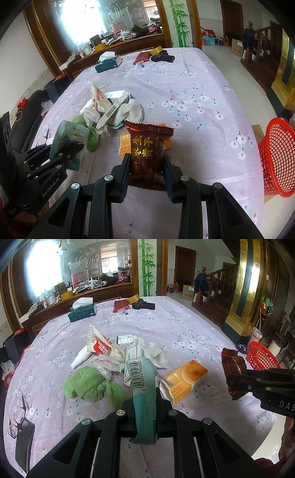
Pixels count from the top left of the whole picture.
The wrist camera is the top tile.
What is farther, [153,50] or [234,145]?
[153,50]

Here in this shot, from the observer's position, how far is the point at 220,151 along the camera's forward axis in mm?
180

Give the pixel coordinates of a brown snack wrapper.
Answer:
(146, 147)

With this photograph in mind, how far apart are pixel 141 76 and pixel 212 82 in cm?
26.5

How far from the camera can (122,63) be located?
572 millimetres

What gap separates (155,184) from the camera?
9.7cm

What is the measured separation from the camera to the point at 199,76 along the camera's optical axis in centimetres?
33.4

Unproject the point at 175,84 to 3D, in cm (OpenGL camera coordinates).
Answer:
(9.5, 13.6, -33.5)

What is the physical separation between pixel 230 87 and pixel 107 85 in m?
0.48

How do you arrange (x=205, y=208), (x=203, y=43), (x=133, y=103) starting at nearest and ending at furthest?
(x=205, y=208)
(x=133, y=103)
(x=203, y=43)

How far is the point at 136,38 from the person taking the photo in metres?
0.68

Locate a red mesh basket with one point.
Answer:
(276, 158)

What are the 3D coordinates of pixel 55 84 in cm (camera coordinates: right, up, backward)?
(-102.9, 48.7, -91.5)

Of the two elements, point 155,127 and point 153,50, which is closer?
point 155,127

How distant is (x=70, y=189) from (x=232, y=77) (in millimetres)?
2283

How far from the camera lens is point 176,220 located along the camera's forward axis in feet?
0.43

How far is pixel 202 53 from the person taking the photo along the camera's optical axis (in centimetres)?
46.3

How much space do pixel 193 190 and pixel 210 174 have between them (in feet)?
0.45

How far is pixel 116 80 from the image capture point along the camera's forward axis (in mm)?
457
